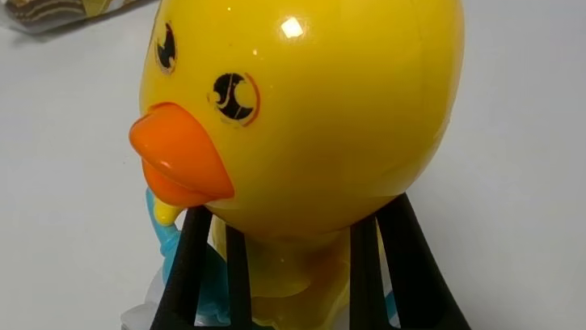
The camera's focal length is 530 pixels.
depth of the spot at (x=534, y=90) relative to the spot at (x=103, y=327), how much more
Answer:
Around 9 cm deeper.
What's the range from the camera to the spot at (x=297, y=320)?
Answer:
Maybe 14 cm.
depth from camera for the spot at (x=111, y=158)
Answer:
22 cm from the camera.
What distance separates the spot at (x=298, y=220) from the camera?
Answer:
Close to 10 cm.
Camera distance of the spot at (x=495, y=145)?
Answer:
Somewhere near 24 cm.
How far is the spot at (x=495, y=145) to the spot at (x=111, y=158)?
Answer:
I'd say 17 cm.
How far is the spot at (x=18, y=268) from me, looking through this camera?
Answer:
Depth: 19 cm.
